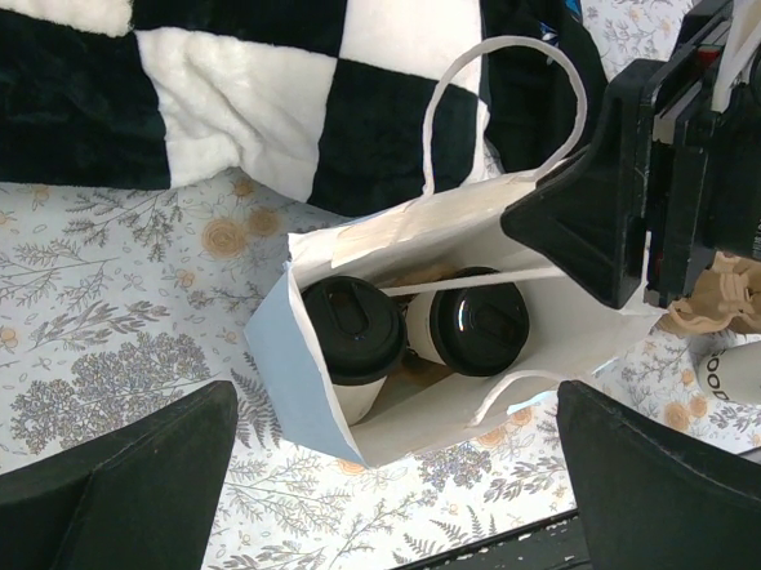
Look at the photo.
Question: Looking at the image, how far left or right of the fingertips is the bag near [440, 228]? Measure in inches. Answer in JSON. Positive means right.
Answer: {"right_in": 0.9}

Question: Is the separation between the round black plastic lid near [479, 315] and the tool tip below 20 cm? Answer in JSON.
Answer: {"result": false}

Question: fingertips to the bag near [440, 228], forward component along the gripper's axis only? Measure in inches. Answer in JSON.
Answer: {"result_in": 7.9}

